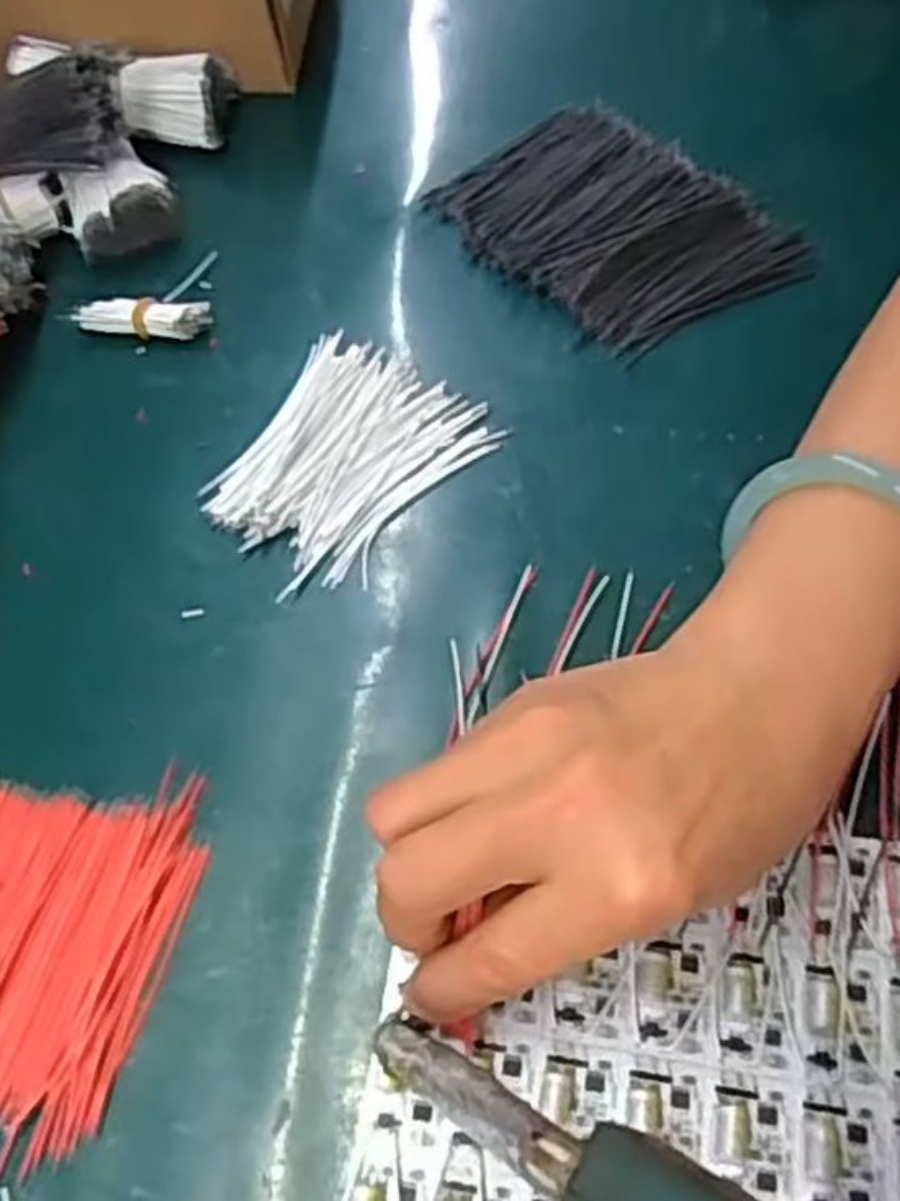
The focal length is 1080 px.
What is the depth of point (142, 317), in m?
0.42
